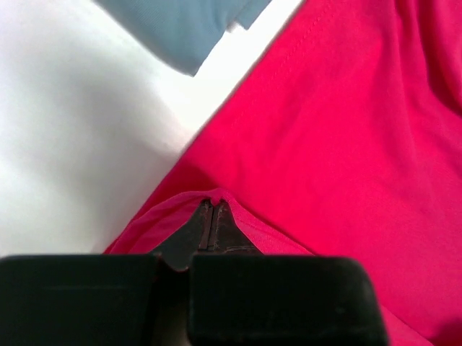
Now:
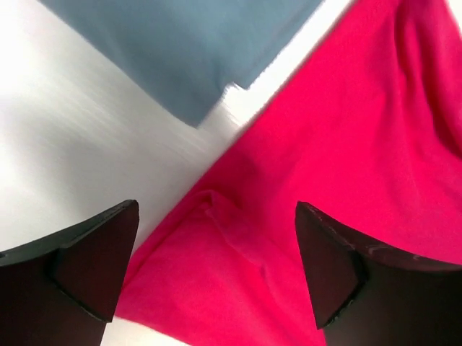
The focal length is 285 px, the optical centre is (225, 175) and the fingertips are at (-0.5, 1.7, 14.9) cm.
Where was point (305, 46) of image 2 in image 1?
out of view
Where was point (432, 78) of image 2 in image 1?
[428, 19]
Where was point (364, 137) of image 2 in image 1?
[362, 86]
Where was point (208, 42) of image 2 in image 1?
out of view
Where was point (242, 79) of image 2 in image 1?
[243, 14]
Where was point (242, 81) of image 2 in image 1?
[243, 18]
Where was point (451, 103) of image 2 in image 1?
[446, 47]
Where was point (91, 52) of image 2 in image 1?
out of view
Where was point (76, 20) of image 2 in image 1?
out of view
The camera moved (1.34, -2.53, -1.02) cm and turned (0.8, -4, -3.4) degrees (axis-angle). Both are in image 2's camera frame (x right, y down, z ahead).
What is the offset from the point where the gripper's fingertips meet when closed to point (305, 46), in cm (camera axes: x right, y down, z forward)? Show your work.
Match in image 1: out of view, so can't triangulate
Estimated depth ≈ 16.9 cm
Right of the camera ≈ 4.8 cm
Down from the camera ≈ -7.8 cm
Offset = (right, down, depth) - fingertips = (4.8, -7.8, 16.9) - (-0.5, 1.7, 14.9) = (5.3, -9.5, 2.0) cm
Would closing now pinch that exact spot? no
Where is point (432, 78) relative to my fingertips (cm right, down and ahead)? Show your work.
Match in image 1: (428, 19)
Lens distortion: small
Without the rotation = (428, 19) rotated by (-0.8, 4, 3.4) degrees = (467, 29)
Shift in y = 29 - 78 = -49 px
Pixels from centre = 29 - 175 = -146 px
Depth = (focal length * move down - pixels from centre * move ahead) / shift = (285 * (-2.53) - (-146) * (-1.02)) / (-49) = (-721.05 - 148.92) / (-49) = -869.97 / (-49) = 17.8 cm
Right of the camera ≈ 13.2 cm
Down from the camera ≈ -6.2 cm
Offset = (right, down, depth) - fingertips = (13.2, -6.2, 17.8) - (-0.5, 1.7, 14.9) = (13.7, -7.9, 2.9) cm
Would closing now pinch that exact spot? no
